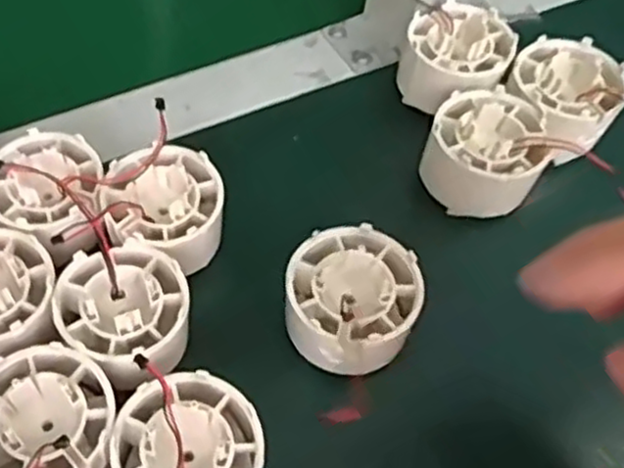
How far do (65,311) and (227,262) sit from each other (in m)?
0.138

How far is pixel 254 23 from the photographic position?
0.881 meters

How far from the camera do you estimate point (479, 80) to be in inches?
14.15

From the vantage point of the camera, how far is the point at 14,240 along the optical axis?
0.280 meters

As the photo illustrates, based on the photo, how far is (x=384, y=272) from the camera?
29.1 centimetres

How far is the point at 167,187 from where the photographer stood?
1.025ft

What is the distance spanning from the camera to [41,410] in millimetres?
253

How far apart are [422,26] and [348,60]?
1.86 inches

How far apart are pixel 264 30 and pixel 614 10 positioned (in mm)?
507

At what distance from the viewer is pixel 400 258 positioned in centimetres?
29.3

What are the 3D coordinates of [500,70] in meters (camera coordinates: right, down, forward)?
(0.087, -0.078, 0.362)

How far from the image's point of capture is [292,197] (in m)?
0.407

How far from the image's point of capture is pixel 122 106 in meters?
0.373

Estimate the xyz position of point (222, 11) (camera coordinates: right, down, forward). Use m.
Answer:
(-0.110, -0.267, 0.855)

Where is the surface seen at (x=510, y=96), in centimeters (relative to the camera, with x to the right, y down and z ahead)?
(9.0, -6.4, 35.4)

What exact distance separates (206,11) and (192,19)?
0.066 feet
